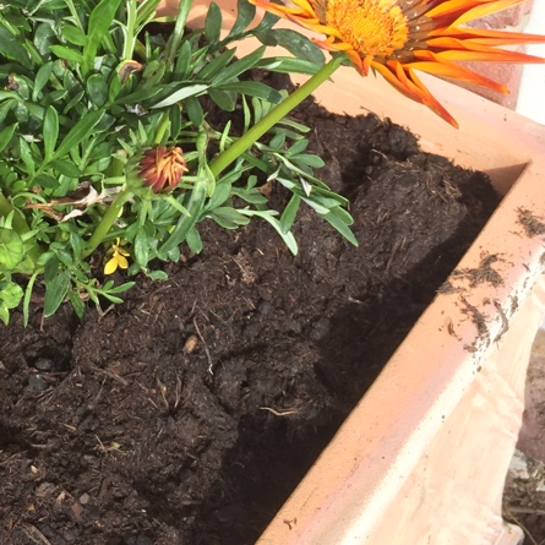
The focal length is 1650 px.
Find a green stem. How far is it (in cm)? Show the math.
Location: (274, 115)
Endpoints: (211, 172), (344, 55)
Size in the image = √((344 − 211)² + (172 − 55)²) = 177 px
Real size ≈ 4.6 cm
Distance from the camera = focal length × real size ÷ size in the image = 1650 × 4.6 ÷ 177 = 42.9 cm
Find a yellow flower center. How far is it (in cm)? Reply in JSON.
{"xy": [366, 20], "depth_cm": 40.5}
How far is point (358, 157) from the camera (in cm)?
53.9
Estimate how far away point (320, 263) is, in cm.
50.8
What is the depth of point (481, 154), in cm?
52.8
